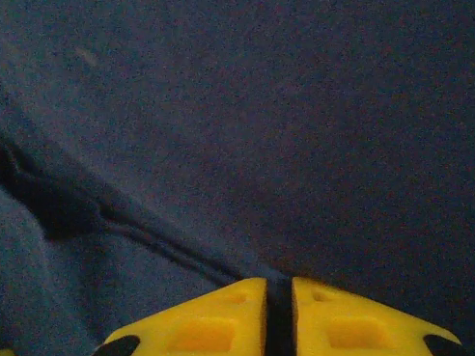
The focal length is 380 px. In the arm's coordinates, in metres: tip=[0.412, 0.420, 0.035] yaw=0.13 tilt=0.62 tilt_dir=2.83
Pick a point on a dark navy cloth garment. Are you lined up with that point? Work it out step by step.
Dark navy cloth garment: at (209, 107)
Going straight down, the gripper lands at: (301, 276)
Error right in the picture ≈ -0.031 m
Error up in the picture ≈ 0.044 m
Picture right, in the arm's axes = (cos(yaw), sin(yaw)) = (cos(0.13), sin(0.13)) = (0.992, 0.130)
Picture up, in the arm's axes = (-sin(yaw), cos(yaw)) = (-0.130, 0.992)
Move = error right × picture right + error up × picture up = -0.031 × (0.992, 0.130) + 0.044 × (-0.130, 0.992) = (-0.036, 0.040) m
Goal = tip + move = (0.412, 0.420) + (-0.036, 0.040) = (0.376, 0.460) m
Distance to move = √((-0.036)² + 0.040²) = 0.054 m
Lined up (within 0.02 m)? 0.054 ≥ 0.02, so no
